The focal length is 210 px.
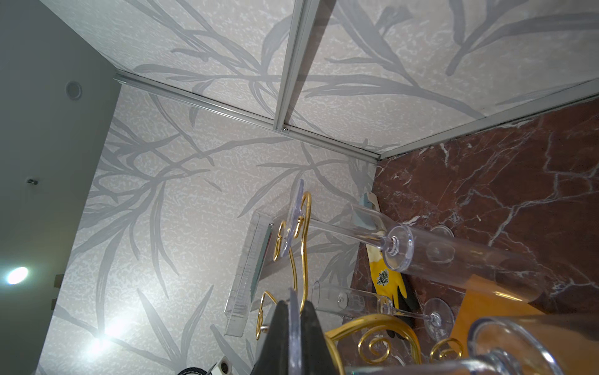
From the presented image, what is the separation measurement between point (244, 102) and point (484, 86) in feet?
1.933

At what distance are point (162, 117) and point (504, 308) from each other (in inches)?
37.08

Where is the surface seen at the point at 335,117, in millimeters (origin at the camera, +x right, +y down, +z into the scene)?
(125, -195, 614)

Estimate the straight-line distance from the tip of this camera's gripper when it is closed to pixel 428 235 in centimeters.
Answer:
16.4

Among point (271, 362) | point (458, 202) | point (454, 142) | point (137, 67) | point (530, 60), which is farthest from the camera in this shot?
point (137, 67)

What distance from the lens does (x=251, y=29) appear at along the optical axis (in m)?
0.379

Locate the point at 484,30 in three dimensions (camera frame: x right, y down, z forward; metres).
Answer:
(0.248, -0.191, 0.271)

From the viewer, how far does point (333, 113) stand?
1.951 ft

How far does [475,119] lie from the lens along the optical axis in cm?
44.1

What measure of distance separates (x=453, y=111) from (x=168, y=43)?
646 mm

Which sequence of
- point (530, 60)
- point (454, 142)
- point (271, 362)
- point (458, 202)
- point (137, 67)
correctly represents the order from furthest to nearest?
1. point (137, 67)
2. point (454, 142)
3. point (458, 202)
4. point (530, 60)
5. point (271, 362)

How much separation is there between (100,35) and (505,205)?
908 mm

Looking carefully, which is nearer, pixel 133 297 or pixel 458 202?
pixel 458 202

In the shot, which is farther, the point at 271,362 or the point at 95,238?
the point at 95,238

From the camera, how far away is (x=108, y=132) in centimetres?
70.3

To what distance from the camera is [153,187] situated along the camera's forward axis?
721mm

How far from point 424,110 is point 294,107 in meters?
0.335

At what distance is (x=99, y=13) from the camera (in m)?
0.438

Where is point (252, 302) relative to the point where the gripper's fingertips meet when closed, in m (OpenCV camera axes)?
(-0.145, 0.328, 0.654)

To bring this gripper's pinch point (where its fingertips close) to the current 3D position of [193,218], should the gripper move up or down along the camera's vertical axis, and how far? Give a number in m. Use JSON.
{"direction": "down", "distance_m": 0.048}

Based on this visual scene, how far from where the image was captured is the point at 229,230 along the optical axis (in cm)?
75.7

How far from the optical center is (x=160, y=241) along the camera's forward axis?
0.722 m

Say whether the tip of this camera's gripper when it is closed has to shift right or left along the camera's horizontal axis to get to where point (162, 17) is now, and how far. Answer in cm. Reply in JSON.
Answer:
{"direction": "left", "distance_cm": 25.3}

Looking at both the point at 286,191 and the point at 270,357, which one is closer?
the point at 270,357

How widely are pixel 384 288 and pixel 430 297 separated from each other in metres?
0.114

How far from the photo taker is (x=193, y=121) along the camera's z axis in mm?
742

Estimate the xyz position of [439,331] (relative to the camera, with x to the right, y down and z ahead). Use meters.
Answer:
(0.272, 0.245, 0.387)
